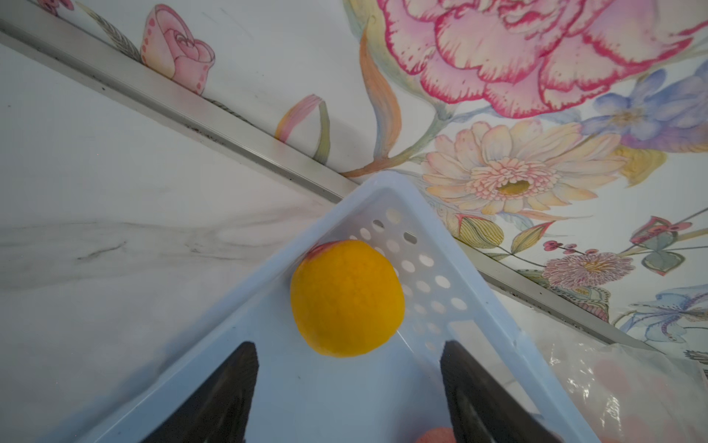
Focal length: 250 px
measured depth of the yellow-orange fruit seen at [347, 296] (cm) ... 11.8
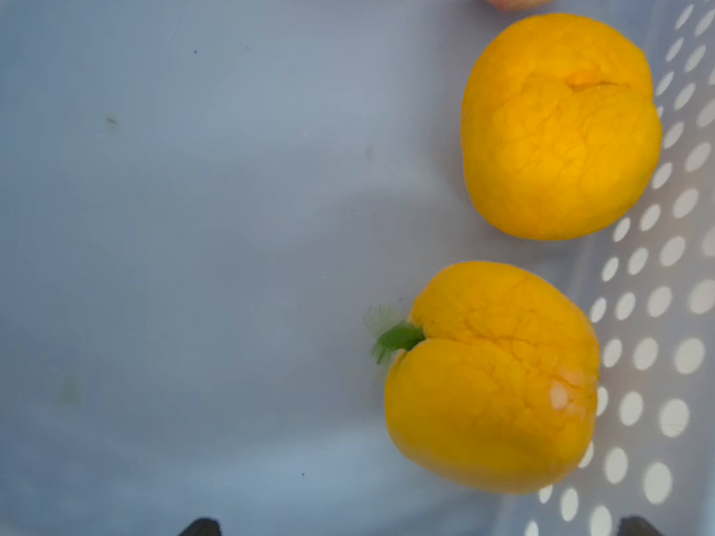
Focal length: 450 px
measured depth of the spot at pixel [603, 302] (cm) ... 14.7
